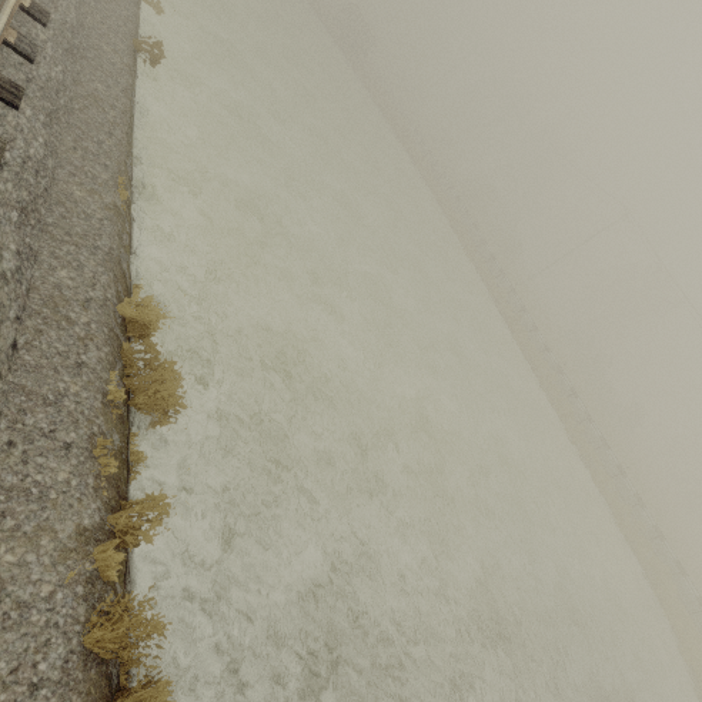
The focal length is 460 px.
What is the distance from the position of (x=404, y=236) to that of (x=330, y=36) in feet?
110

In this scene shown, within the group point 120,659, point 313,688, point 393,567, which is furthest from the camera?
point 393,567

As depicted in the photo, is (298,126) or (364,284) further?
(298,126)

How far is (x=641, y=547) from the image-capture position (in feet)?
73.8

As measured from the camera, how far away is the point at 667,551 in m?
24.9

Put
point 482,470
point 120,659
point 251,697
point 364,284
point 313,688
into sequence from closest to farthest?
point 120,659, point 251,697, point 313,688, point 482,470, point 364,284

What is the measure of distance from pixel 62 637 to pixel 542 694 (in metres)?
10.0

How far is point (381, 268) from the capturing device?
62.3 ft

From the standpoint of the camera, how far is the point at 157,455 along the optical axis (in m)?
6.05

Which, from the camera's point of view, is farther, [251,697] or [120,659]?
[251,697]

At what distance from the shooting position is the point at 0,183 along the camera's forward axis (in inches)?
216

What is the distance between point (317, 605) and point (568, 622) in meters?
9.72

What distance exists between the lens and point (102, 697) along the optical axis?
355cm

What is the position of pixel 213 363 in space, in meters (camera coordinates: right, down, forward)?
(-2.40, 0.25, 8.06)

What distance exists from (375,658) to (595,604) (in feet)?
39.6

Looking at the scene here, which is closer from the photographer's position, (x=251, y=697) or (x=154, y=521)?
(x=154, y=521)

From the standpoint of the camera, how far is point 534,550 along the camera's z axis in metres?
13.5

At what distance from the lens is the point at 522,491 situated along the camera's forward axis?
52.3 ft

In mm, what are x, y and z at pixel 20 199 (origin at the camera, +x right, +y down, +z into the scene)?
(-3871, -1751, 5614)

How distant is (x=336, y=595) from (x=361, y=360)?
6.87 meters

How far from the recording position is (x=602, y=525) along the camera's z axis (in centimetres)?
2205
